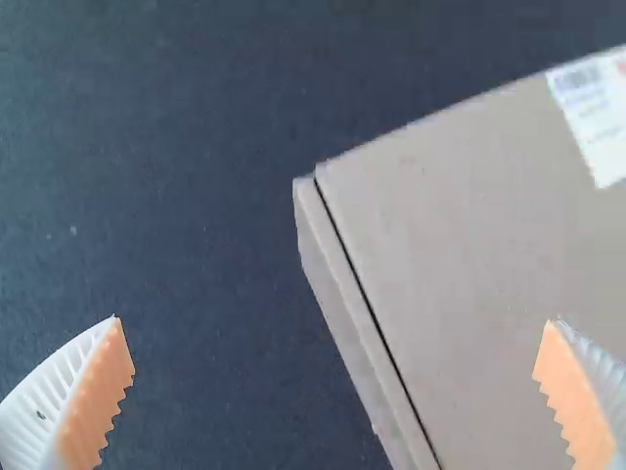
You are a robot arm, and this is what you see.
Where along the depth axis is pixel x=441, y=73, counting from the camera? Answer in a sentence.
I'd say 314 mm.
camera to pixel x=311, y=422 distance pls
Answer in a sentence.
I'd say 255 mm.
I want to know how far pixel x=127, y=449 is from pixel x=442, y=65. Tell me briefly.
Just about 290 mm.
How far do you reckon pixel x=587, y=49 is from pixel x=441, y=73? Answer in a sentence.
It comes to 128 mm.
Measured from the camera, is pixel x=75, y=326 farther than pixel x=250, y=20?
Nope.
